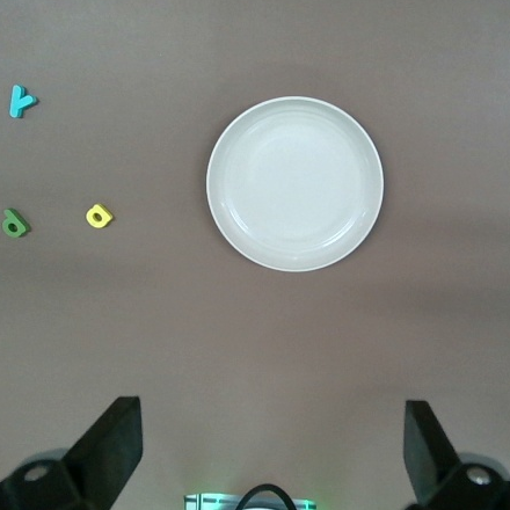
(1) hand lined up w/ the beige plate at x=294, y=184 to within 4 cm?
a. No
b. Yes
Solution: a. No
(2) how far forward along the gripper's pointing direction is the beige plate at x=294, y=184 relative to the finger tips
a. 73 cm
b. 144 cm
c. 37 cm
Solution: c. 37 cm
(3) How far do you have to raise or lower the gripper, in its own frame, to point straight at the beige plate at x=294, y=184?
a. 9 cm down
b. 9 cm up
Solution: b. 9 cm up
